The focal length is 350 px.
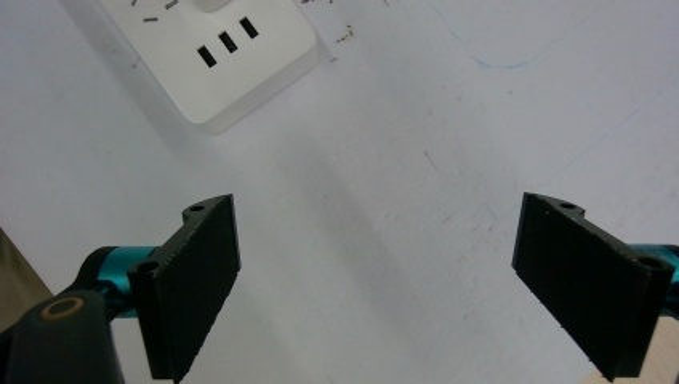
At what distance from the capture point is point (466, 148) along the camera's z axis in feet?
0.739

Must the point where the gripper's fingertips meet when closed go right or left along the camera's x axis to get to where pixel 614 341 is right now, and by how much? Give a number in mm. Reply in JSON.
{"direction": "right", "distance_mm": 45}

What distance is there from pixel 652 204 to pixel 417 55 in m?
0.187

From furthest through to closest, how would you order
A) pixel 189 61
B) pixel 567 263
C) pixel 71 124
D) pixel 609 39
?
pixel 609 39, pixel 71 124, pixel 189 61, pixel 567 263

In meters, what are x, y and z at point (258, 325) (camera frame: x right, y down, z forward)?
(-0.050, 0.083, 0.214)

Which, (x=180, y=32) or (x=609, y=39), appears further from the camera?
(x=609, y=39)

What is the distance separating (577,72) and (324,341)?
242mm

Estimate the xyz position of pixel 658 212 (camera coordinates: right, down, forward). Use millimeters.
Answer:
(215, 14, 232)

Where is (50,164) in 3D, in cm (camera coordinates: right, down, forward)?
(-17.6, -1.7, 21.0)

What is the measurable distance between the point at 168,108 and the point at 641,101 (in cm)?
31.0

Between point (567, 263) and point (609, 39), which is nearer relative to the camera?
point (567, 263)

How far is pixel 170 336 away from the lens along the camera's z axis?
0.213 ft

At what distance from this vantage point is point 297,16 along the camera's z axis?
0.632 ft

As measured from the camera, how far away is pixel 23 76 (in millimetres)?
210

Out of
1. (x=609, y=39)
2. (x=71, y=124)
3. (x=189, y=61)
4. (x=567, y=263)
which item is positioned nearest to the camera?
(x=567, y=263)

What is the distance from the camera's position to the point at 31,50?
0.210 metres

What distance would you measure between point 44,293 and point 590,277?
0.271 metres

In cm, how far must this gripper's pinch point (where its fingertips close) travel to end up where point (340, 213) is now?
10.7

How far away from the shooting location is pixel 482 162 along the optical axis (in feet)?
0.740

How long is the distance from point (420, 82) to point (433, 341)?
0.166m

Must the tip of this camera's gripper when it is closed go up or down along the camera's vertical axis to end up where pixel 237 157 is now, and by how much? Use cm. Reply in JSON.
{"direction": "up", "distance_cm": 2.8}

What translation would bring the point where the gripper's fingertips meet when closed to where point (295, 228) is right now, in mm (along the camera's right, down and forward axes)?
(-36, 16, 105)

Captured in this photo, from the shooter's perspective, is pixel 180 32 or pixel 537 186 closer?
pixel 180 32

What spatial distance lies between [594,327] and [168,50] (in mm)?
213

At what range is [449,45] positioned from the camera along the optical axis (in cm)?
22.7

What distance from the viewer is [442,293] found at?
8.71 inches

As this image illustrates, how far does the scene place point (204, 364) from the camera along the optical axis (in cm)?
21.2
